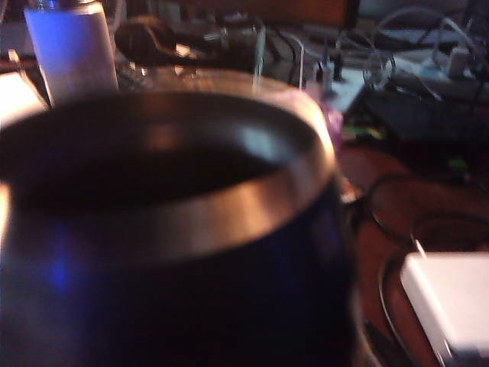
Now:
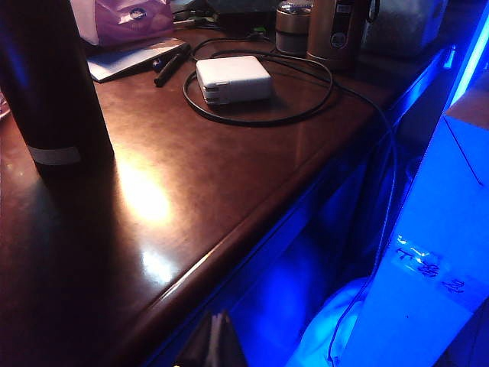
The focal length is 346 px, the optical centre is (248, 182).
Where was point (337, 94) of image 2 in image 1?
out of view
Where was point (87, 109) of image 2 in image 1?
out of view
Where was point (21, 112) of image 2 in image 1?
out of view
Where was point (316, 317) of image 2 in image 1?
out of view
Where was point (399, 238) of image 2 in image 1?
out of view
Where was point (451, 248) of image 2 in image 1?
out of view
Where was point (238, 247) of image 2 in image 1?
out of view
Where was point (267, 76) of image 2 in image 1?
out of view
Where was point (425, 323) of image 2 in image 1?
out of view
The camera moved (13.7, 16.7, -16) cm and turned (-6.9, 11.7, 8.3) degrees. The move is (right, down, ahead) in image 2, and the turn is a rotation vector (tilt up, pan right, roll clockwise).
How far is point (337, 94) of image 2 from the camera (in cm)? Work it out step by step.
Match in image 1: out of view, so can't triangulate
Depth ≈ 43.7 cm
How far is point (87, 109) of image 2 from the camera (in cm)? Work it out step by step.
Match in image 1: out of view, so can't triangulate
Depth ≈ 28.4 cm
